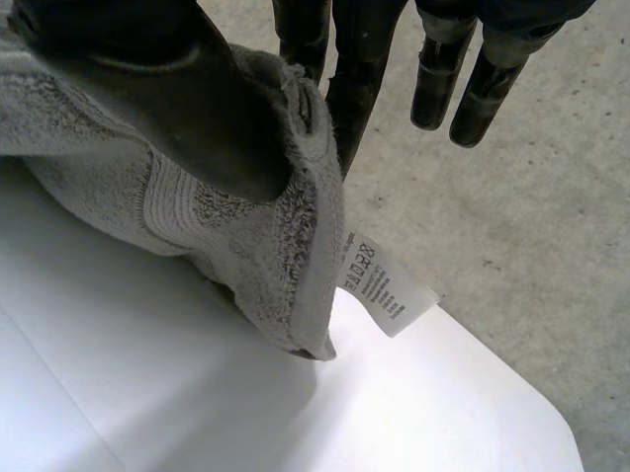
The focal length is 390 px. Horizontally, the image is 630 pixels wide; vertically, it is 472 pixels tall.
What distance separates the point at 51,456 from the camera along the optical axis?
0.595ft

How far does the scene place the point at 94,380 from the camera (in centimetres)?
22.1

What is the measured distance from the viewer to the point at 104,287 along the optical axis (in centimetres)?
27.8

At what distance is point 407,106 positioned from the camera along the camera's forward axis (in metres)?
0.637

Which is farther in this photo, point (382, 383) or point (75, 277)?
point (382, 383)

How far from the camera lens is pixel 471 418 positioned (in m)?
0.428

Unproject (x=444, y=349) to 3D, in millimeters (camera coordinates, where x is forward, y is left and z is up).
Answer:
(532, -177, -154)

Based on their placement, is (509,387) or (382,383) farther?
(509,387)

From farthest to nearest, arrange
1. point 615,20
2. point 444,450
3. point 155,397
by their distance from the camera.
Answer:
1. point 615,20
2. point 444,450
3. point 155,397

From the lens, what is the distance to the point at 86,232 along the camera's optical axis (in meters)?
0.308

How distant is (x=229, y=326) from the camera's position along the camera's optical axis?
32.1 cm

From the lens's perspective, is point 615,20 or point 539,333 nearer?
point 615,20

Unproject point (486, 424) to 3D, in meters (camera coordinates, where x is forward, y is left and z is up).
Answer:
(0.438, -0.192, -0.212)

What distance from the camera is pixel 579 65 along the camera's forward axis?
53.4cm

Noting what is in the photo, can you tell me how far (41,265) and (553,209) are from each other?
62.3 cm

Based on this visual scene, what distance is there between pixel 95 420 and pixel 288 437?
123 mm

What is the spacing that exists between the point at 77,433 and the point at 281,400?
5.36 inches

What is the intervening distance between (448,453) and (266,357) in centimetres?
19.4

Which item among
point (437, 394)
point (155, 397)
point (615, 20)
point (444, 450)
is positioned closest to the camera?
point (155, 397)

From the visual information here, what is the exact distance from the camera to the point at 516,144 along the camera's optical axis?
579 mm

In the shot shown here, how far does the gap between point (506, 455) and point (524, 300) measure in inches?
10.41

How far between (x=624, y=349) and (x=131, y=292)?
651mm

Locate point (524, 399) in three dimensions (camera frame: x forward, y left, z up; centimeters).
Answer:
(55.5, -29.9, -23.4)
